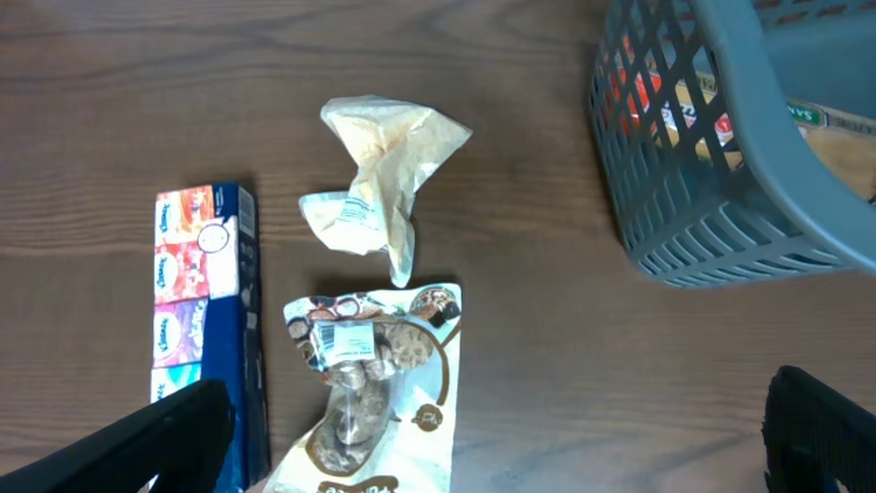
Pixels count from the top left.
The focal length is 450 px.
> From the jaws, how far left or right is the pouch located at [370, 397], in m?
My estimate is 0.057 metres to the left.
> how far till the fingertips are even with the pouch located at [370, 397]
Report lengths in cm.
20.1 centimetres in the pointing direction.
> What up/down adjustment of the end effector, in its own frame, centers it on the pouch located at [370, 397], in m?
It's 0.198 metres down.
